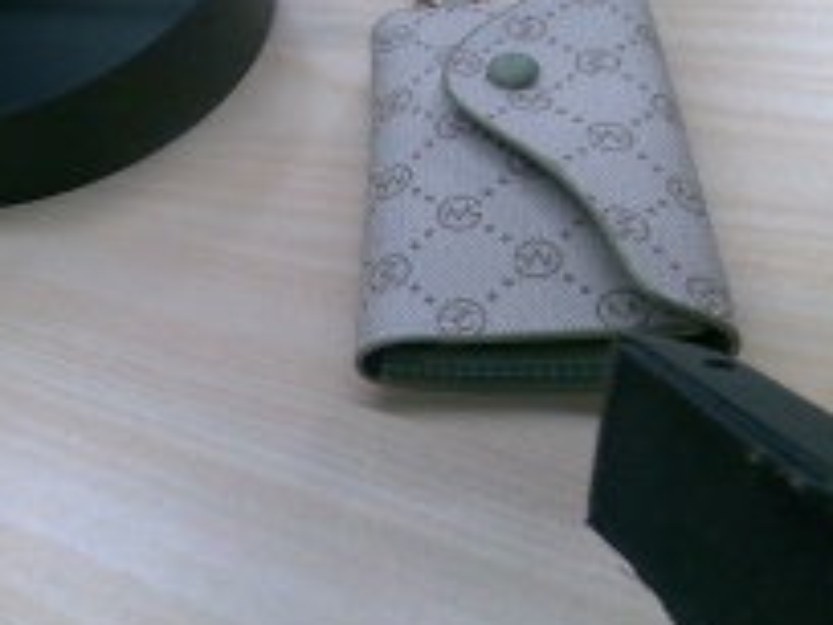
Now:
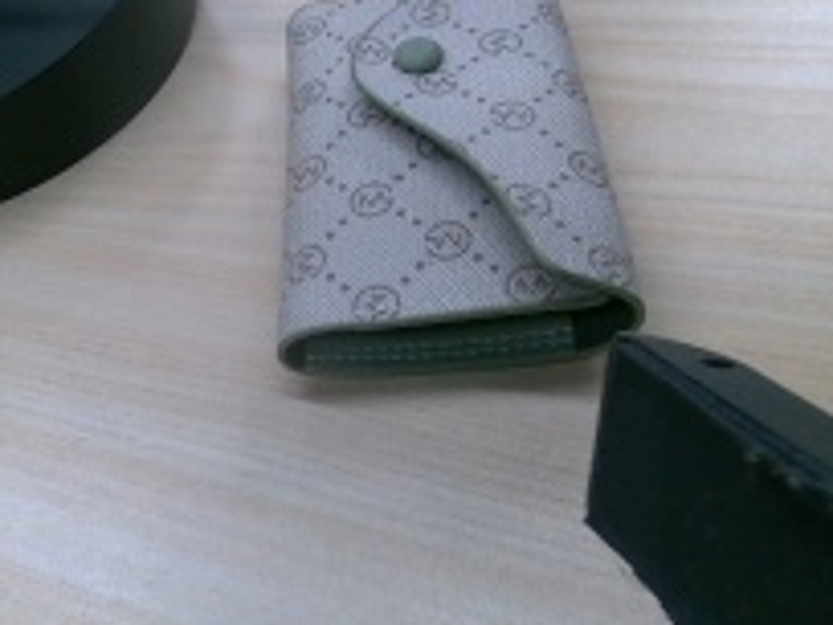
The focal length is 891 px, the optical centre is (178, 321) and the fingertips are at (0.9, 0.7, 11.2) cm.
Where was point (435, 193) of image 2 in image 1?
[525, 210]
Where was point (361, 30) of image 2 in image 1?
[452, 41]
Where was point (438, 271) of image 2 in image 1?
[528, 289]
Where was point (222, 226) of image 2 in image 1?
[299, 230]
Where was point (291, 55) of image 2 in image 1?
[376, 62]
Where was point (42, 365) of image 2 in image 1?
[108, 357]
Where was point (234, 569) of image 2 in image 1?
[301, 576]
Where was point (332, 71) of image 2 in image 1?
[420, 80]
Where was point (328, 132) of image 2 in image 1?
[415, 142]
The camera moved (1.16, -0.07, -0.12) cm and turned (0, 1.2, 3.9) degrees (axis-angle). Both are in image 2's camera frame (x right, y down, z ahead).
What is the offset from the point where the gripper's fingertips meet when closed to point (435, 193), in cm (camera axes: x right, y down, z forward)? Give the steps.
Match in image 1: (525, 210)
Lens distortion: small
With the camera's turn undone = (525, 210) rotated by (0, -1.2, -3.9) degrees = (495, 188)
Disparity in x = 495 - 435 = 60 px
Pixels from centre = 495 - 178 = 317 px
Depth = (focal length * move right - pixels from centre * move ahead) / disparity = (891 * 1.16 - 317 * (-0.12)) / 60 = (1033.56 - (-38.04)) / 60 = 1071.6 / 60 = 17.9 cm
Right of the camera = (x - centre x) * depth / focal length = (435 - 178) * 17.9 / 891 = 5.2 cm
Down from the camera = (y - centre y) * depth / focal length = (193 - 321) * 17.9 / 891 = -2.6 cm
Offset = (right, down, depth) - fingertips = (5.2, -2.6, 17.9) - (0.9, 0.7, 11.2) = (4.3, -3.3, 6.7) cm
Between the fingers? no
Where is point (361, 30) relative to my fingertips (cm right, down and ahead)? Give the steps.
Match in image 1: (452, 41)
Lens distortion: small
With the camera's turn undone = (452, 41) rotated by (0, -1.2, -3.9) degrees = (412, 25)
Disparity in x = 412 - 361 = 51 px
Pixels from centre = 412 - 178 = 234 px
Depth = (focal length * move right - pixels from centre * move ahead) / disparity = (891 * 1.16 - 234 * (-0.12)) / 51 = (1033.56 - (-28.08)) / 51 = 1061.64 / 51 = 20.8 cm
Right of the camera = (x - centre x) * depth / focal length = (361 - 178) * 20.8 / 891 = 4.3 cm
Down from the camera = (y - centre y) * depth / focal length = (30 - 321) * 20.8 / 891 = -6.8 cm
Offset = (right, down, depth) - fingertips = (4.3, -6.8, 20.8) - (0.9, 0.7, 11.2) = (3.4, -7.5, 9.6) cm
Between the fingers? no
